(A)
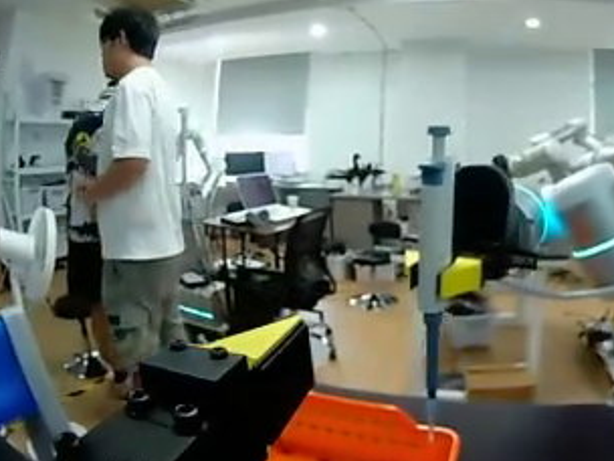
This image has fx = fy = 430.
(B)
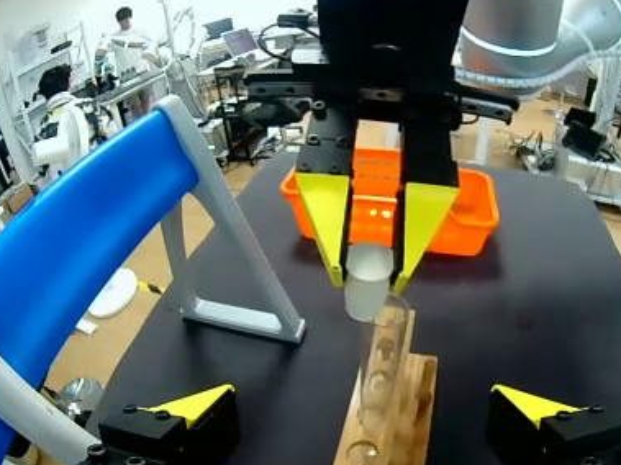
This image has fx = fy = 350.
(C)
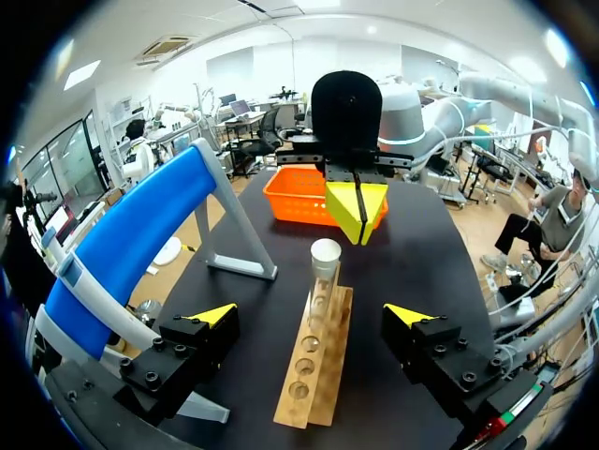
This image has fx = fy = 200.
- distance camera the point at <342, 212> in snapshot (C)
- 0.13 m
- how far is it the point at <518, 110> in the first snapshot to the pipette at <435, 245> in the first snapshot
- 4.88 m
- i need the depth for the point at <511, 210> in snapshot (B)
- 0.53 m
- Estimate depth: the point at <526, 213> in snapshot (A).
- 0.46 m
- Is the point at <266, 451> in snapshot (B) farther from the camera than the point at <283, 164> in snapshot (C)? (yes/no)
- yes
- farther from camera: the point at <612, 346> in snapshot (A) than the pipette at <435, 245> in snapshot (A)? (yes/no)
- yes
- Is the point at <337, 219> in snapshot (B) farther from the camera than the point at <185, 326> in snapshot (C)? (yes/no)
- yes
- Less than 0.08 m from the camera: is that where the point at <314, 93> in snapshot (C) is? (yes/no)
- no
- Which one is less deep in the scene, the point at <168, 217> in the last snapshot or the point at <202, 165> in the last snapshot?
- the point at <168, 217> in the last snapshot
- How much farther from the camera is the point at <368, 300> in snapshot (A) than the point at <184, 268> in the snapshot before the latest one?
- 2.87 m
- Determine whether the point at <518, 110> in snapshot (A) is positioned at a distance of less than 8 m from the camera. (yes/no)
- yes
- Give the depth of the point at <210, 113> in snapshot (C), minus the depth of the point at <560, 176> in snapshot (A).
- 0.89 m
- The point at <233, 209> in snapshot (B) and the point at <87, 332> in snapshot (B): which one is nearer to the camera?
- the point at <233, 209> in snapshot (B)
